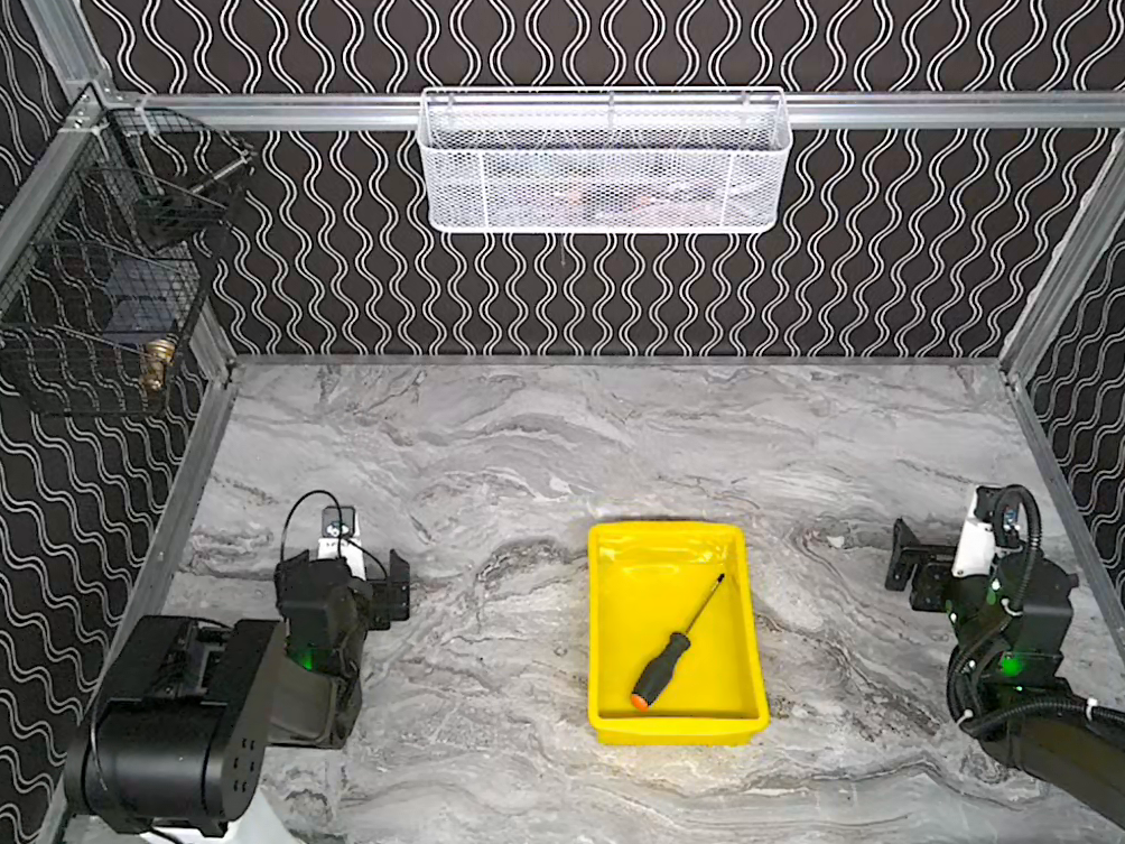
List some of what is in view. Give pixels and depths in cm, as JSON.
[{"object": "black orange screwdriver", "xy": [654, 678], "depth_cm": 90.1}, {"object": "black wire basket", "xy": [98, 308], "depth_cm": 95.3}, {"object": "yellow plastic bin", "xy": [673, 648], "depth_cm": 93.3}, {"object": "clear wire mesh basket", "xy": [548, 149], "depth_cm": 60.8}]
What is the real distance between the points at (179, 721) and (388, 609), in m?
0.40
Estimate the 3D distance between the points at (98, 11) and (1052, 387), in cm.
127.7
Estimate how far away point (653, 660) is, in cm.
91.7
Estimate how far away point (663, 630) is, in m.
0.95
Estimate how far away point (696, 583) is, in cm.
99.5
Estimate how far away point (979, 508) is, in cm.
78.3
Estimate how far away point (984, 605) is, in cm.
71.8
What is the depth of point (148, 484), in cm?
108.3
